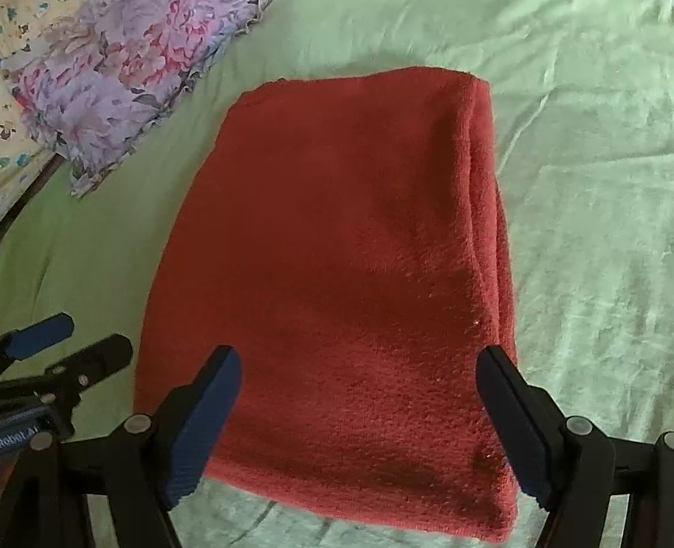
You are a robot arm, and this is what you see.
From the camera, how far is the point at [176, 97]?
17.1 inches
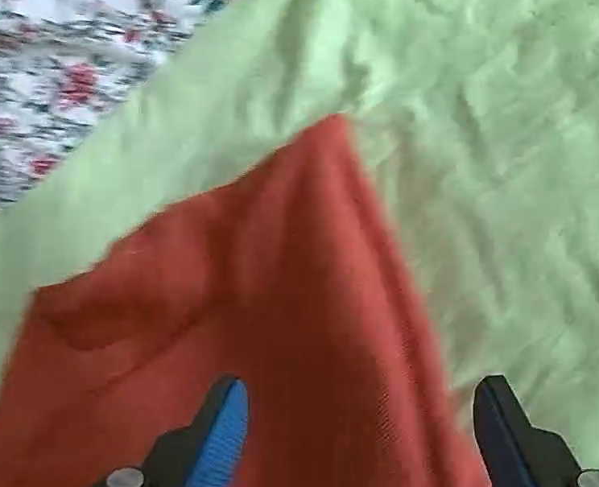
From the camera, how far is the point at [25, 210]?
16.3 inches
